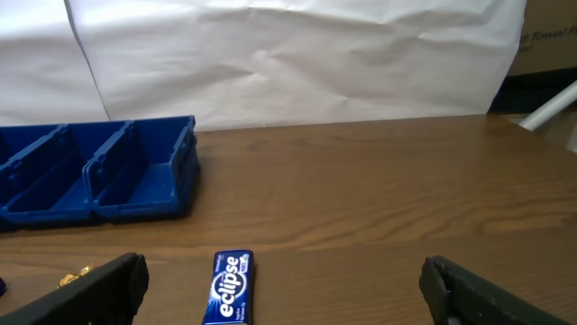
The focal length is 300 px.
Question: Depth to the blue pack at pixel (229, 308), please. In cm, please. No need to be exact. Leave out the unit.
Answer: 25

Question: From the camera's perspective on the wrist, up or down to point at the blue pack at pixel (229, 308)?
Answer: down

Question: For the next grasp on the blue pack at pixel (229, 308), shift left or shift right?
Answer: left

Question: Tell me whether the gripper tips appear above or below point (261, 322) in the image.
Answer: above

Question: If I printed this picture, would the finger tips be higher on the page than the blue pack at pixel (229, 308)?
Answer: yes

